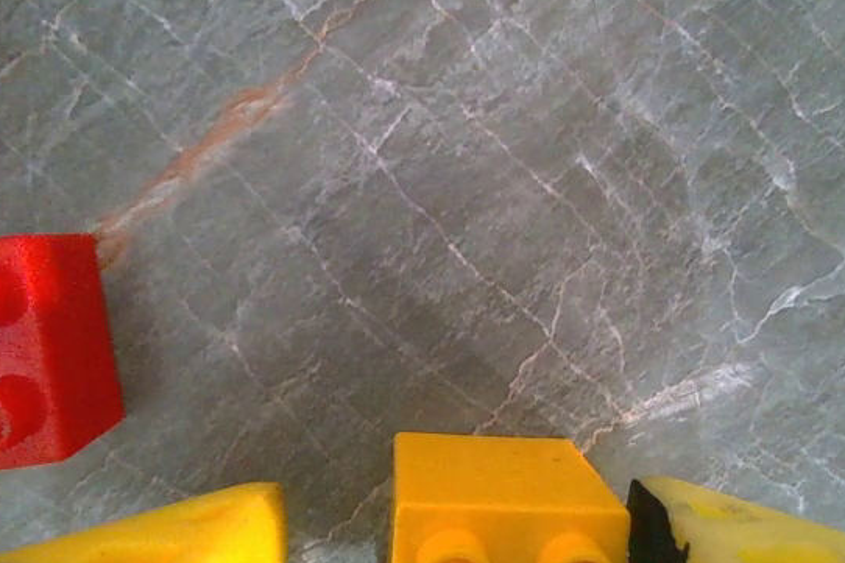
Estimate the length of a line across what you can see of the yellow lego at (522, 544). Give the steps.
True size ≈ 3.1 cm
Endpoints: (391, 539), (625, 549)
Size in the image = √((625 − 391)² + (549 − 539)²) = 234 px
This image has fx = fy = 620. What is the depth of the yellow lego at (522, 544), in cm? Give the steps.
Depth = focal length × true size ÷ size in the image = 620 × 3.1 ÷ 234 = 8.2 cm
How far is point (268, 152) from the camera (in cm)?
10.0
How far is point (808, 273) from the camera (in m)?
0.11
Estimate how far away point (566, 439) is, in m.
0.11
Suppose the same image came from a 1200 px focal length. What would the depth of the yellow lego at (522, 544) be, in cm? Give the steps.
Depth = focal length × true size ÷ size in the image = 1200 × 3.1 ÷ 234 = 15.9 cm
